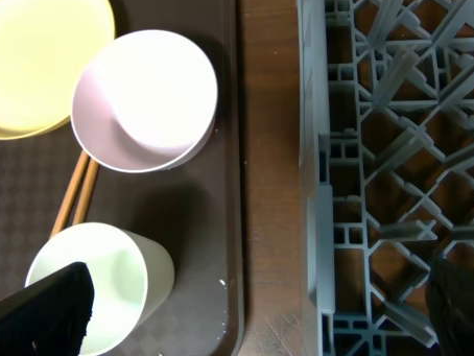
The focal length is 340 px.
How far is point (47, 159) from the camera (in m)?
0.309
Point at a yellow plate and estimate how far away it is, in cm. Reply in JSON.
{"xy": [29, 27], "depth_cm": 34.2}
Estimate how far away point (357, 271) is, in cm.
25.3
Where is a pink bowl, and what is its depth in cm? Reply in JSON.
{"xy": [143, 112], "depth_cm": 30.2}
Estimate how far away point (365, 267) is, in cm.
24.6
